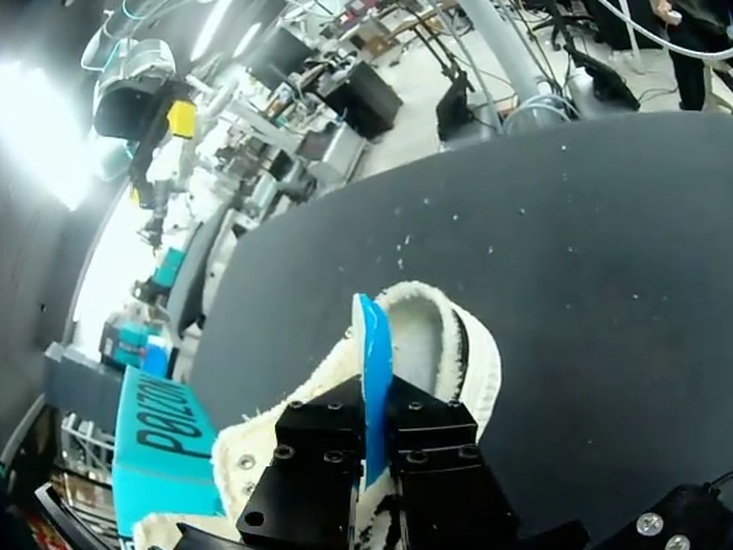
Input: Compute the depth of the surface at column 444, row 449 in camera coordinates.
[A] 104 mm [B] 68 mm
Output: B
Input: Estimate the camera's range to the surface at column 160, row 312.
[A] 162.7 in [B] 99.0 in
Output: A
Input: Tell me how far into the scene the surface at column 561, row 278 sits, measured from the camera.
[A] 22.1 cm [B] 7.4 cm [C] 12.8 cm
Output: C
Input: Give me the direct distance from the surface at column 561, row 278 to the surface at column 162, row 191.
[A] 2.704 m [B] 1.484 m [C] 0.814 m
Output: B
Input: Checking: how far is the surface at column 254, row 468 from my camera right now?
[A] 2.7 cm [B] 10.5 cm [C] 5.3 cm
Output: B
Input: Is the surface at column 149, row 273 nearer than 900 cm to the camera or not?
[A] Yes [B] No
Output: A
